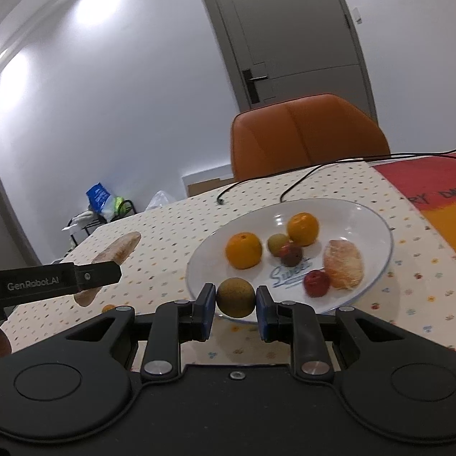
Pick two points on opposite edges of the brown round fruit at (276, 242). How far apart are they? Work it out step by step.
Real span ≈ 2.4 cm
Edges: (270, 252), (283, 234)
Apparent span = sqrt((283 - 270)^2 + (252 - 234)^2) = 22 px
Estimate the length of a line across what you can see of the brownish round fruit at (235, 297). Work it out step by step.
Real span ≈ 2.0 cm
Edges: (235, 277), (235, 317)
Apparent span = 317 - 277 = 40 px
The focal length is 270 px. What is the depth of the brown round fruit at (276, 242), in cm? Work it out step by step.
Depth = focal length * real span / apparent span = 270 * 2.4 / 22 = 29.5 cm
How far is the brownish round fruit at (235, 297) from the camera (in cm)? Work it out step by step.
Depth = focal length * real span / apparent span = 270 * 2.0 / 40 = 13.5 cm
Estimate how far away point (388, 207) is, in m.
0.323
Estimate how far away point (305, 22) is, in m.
1.279
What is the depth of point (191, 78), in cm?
153.2
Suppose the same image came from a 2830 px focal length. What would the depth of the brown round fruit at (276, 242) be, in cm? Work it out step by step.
Depth = focal length * real span / apparent span = 2830 * 2.4 / 22 = 308.7 cm
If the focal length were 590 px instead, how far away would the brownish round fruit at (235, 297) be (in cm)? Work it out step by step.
Depth = focal length * real span / apparent span = 590 * 2.0 / 40 = 29.5 cm
